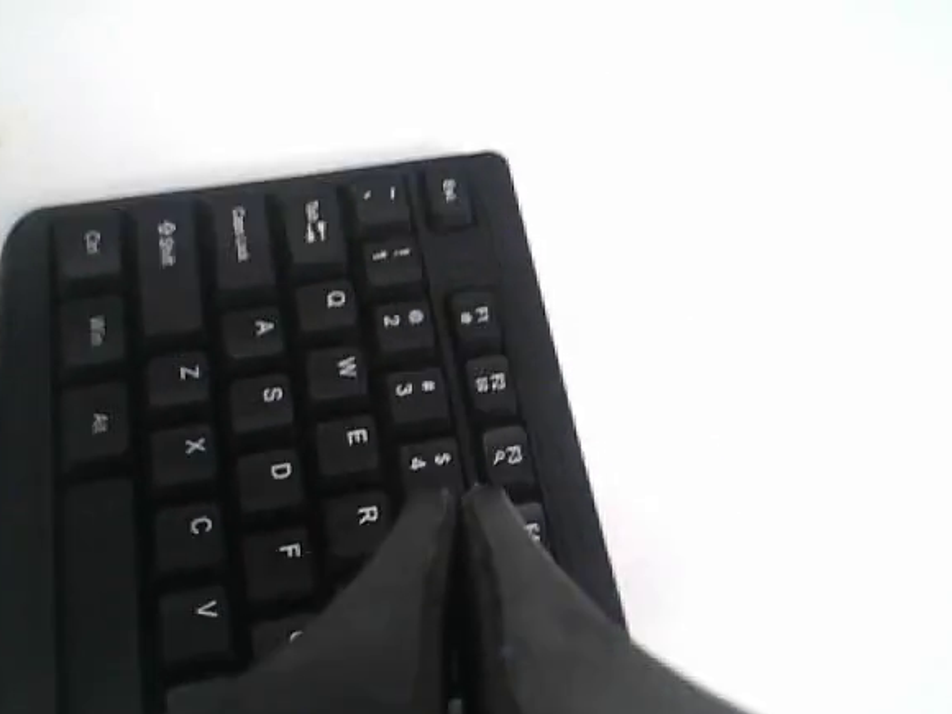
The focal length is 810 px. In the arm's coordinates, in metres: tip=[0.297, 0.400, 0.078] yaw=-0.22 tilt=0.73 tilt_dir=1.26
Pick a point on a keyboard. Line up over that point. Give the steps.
Keyboard: at (235, 370)
Spot straight below the gripper: (416, 627)
Error right in the picture ≈ -0.048 m
Error up in the picture ≈ 0.060 m
Picture right, in the arm's axes = (cos(yaw), sin(yaw)) = (cos(-0.22), sin(-0.22)) = (0.976, -0.218)
Picture up, in the arm's axes = (-sin(yaw), cos(yaw)) = (0.218, 0.976)
Move = error right × picture right + error up × picture up = -0.048 × (0.976, -0.218) + 0.060 × (0.218, 0.976) = (-0.034, 0.069) m
Target = tip + move = (0.297, 0.400) + (-0.034, 0.069) = (0.263, 0.469) m
Distance to move = √((-0.034)² + 0.069²) = 0.077 m
Lined up already (within 0.02 m)? 0.077 ≥ 0.02, so no
